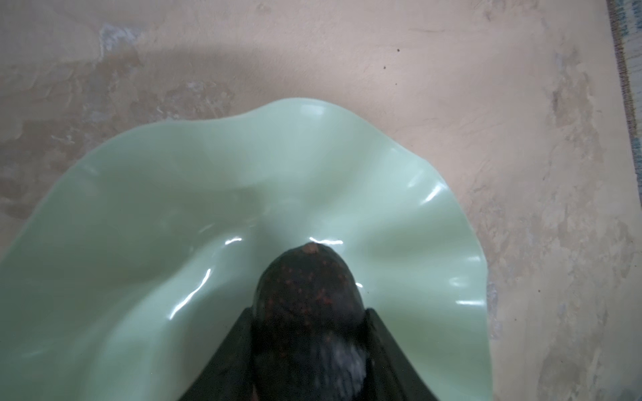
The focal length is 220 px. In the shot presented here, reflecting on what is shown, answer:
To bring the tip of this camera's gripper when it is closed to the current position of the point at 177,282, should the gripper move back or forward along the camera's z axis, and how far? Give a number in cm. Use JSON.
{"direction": "forward", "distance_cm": 2.0}

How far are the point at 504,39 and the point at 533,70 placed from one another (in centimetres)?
5.1

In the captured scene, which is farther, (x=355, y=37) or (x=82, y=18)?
(x=355, y=37)

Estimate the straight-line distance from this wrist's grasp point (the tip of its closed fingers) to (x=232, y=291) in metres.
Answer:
0.050

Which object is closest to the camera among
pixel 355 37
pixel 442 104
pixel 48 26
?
pixel 48 26

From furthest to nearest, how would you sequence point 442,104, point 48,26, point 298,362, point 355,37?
1. point 442,104
2. point 355,37
3. point 48,26
4. point 298,362

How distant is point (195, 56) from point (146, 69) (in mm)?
28

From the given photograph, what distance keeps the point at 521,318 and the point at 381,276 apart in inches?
8.25

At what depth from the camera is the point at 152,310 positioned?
0.112 metres

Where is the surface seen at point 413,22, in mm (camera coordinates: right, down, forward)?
(88, -133, 187)

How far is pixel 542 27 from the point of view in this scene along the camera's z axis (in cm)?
24.0

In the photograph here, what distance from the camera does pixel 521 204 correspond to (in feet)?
0.762

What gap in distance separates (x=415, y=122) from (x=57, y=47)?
23.3cm

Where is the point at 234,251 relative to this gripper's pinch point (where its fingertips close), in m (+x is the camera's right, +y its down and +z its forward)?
(-0.039, -0.022, 0.027)

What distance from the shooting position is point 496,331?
22.3 centimetres

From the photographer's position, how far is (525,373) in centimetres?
23.8

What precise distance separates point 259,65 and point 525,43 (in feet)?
0.910

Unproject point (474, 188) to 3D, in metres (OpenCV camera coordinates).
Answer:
(0.156, -0.005, 0.211)

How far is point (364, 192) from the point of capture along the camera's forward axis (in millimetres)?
132

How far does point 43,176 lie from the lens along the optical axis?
4.57 inches

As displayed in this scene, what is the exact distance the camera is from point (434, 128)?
0.639ft

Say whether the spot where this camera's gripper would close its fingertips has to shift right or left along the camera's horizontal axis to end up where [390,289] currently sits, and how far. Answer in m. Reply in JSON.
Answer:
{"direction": "right", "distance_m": 0.055}

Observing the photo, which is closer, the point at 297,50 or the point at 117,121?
the point at 117,121

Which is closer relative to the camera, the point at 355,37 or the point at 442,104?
the point at 355,37

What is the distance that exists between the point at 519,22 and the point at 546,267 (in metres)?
0.243

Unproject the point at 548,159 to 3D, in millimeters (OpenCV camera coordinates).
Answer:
(262, -35, 245)

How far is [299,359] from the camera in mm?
66
